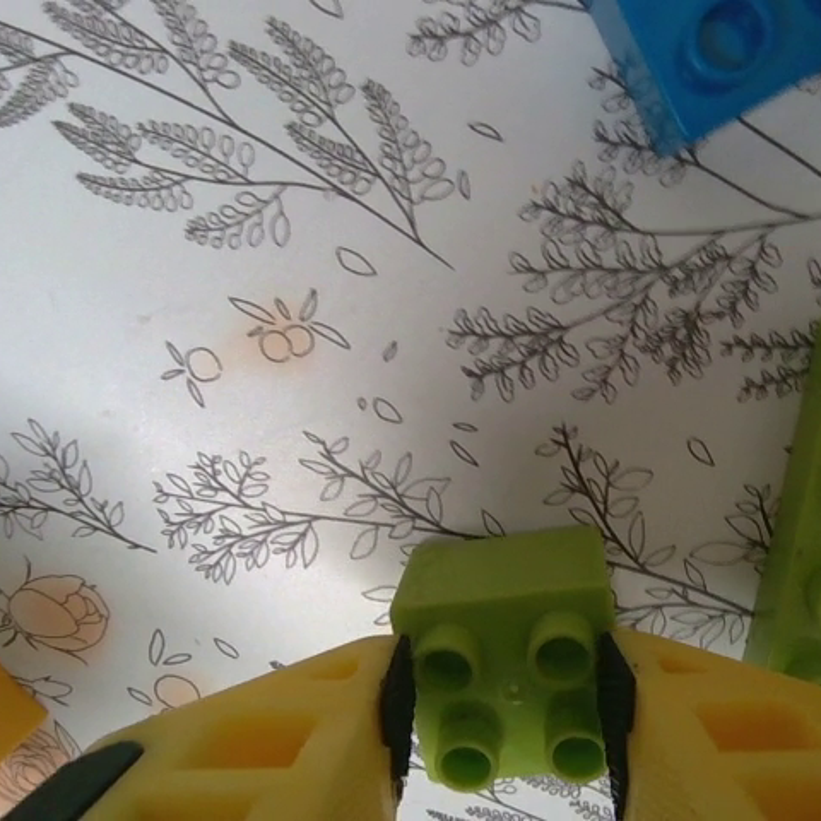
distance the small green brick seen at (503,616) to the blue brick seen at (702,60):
71 millimeters
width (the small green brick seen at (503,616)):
24 millimeters
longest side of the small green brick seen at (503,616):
35 millimeters
